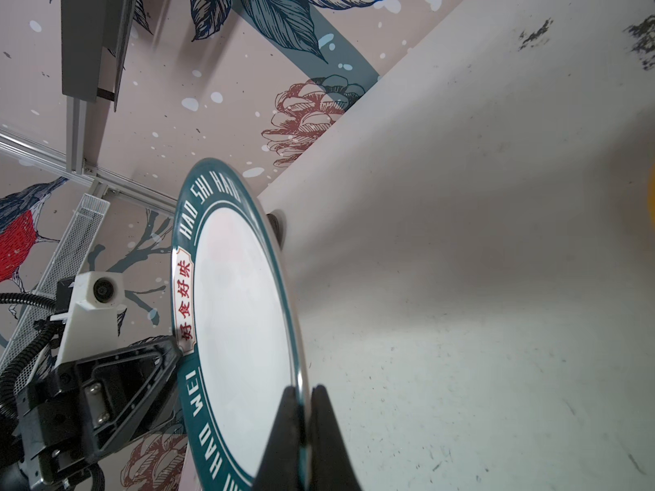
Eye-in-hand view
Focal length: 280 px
distance the spot at pixel <604, 90> and the spot at pixel <322, 379>
(in centimetres)

38.1

How far back from the lens is the spot at pixel <322, 379> in centimetres?

36.3

is the spot at pixel <133, 314> more distant from the lens than the spot at pixel <283, 460>
Answer yes or no.

Yes.

Is the spot at pixel <604, 90> or the spot at pixel <132, 26> the nearer one?

spot at pixel <604, 90>

As seen in the photo, which lies farther from the camera: the spot at pixel <404, 470> or the spot at pixel <202, 89>?

spot at pixel <202, 89>

